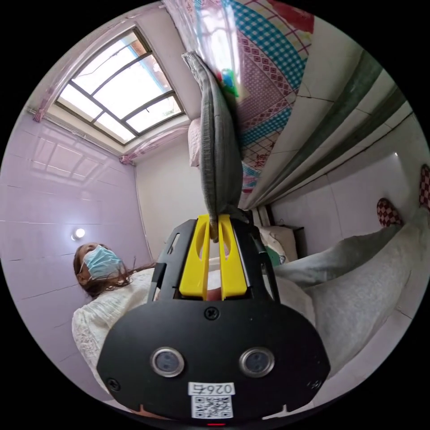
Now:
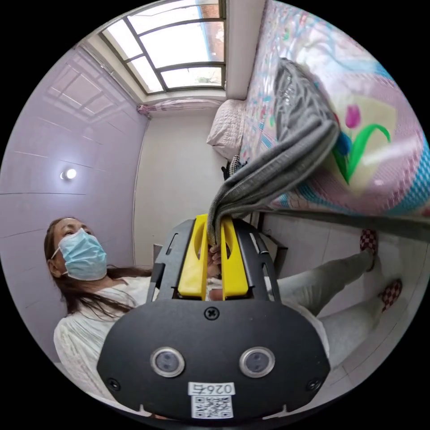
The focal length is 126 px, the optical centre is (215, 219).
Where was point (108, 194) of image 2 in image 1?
[121, 244]
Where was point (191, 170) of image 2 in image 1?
[187, 196]
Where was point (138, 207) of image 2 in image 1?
[153, 247]
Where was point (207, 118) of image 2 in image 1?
[183, 145]
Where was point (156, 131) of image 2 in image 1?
[145, 174]
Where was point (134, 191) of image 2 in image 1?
[145, 234]
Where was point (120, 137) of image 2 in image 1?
[115, 191]
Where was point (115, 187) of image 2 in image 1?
[126, 235]
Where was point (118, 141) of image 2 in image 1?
[114, 195]
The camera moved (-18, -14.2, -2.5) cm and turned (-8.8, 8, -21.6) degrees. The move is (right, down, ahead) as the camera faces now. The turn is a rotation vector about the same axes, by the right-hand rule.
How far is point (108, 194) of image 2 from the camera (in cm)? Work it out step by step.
Match in image 1: (121, 244)
Lens distortion: too large to triangulate
Depth ≈ 210.6 cm
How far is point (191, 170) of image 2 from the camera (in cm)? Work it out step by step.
Match in image 1: (187, 196)
Lens distortion: small
Corrected for the turn = (187, 196) rotated by (8.8, -8, 21.6) degrees = (182, 161)
Shift in x = 182 - 191 = -9 px, too small to triangulate
Depth ≈ 285.6 cm
